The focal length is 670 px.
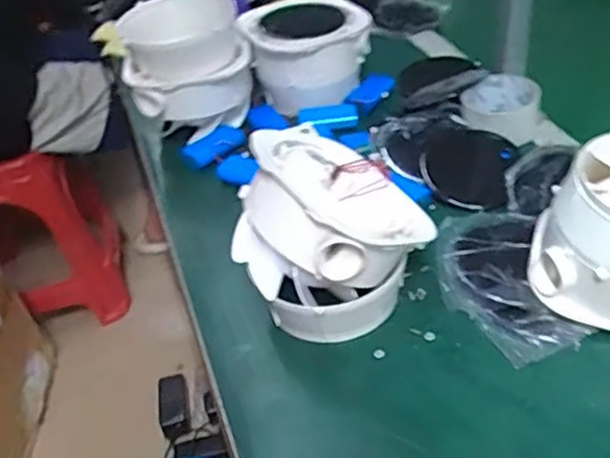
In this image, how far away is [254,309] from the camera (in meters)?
0.567

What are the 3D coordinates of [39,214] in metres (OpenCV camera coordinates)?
(-0.592, -0.031, 1.579)

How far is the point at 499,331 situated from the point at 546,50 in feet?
3.836

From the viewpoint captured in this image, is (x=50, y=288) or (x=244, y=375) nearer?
(x=244, y=375)

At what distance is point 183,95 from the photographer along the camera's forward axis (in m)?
0.783

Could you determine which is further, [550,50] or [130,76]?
[550,50]

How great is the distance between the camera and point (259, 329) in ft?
1.826

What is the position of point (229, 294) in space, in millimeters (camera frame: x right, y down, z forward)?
(-63, 56, 583)

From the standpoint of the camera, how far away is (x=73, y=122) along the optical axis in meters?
1.621

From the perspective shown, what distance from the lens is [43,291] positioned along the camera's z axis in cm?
169.3

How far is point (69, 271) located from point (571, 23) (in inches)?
50.56

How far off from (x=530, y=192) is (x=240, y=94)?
0.362 meters

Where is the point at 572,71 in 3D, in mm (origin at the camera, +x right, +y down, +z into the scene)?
(621, -365, 1511)

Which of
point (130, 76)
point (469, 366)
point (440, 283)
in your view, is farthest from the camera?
point (130, 76)

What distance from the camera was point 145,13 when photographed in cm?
86.7

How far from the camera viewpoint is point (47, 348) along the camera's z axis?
1.502 m

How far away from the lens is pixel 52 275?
1648 millimetres

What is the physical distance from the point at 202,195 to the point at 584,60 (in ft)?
3.623

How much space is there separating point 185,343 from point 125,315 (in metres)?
0.192

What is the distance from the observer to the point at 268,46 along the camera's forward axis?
78.8 centimetres

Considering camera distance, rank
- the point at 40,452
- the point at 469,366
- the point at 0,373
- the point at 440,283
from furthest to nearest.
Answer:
the point at 40,452 > the point at 0,373 > the point at 440,283 > the point at 469,366

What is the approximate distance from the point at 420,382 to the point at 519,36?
0.452 m
